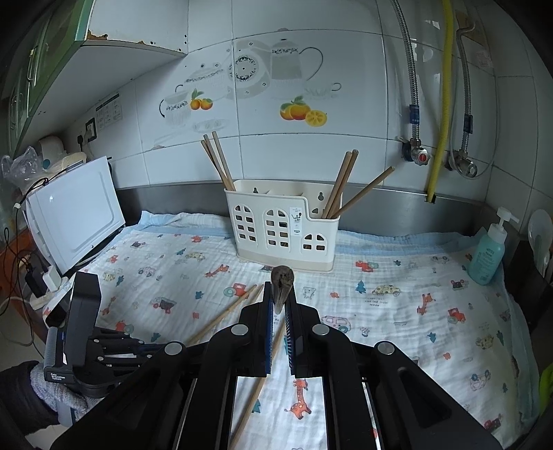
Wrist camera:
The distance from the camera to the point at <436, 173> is 36.1 centimetres.
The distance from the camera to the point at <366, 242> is 44.2 centimetres.
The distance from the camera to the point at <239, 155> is 47.7 centimetres.
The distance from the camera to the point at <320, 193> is 35.7 centimetres.
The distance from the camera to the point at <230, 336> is 7.2 centimetres.
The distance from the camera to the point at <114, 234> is 55.2 centimetres.
